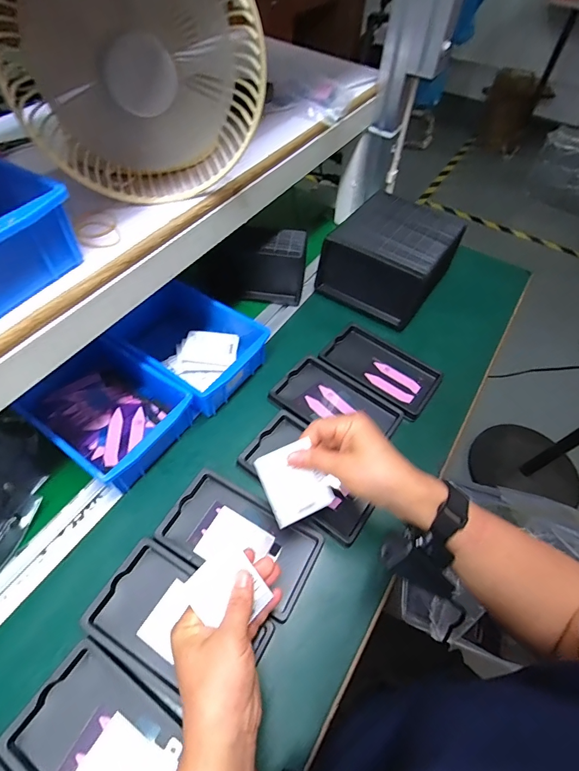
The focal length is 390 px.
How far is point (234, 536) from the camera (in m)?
0.426
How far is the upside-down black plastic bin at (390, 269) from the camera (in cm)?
65.1
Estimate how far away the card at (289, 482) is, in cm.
38.4
